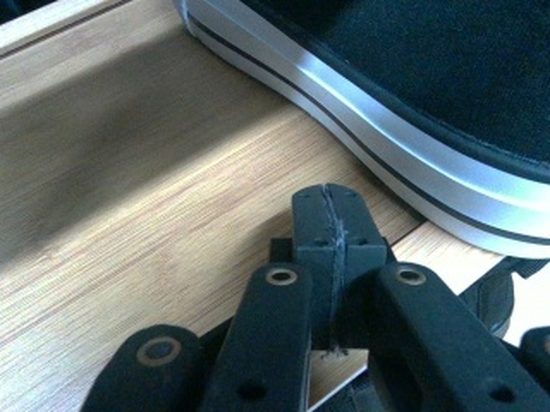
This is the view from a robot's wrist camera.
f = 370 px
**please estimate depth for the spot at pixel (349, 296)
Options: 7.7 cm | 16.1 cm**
7.7 cm

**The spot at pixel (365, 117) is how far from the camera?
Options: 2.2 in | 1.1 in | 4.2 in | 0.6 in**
4.2 in

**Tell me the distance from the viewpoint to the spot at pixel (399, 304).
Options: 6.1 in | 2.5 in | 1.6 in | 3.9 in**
2.5 in

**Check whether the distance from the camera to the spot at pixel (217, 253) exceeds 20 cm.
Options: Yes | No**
No

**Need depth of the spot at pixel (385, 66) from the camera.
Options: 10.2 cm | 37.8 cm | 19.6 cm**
10.2 cm

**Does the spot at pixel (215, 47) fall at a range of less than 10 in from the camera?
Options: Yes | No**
Yes

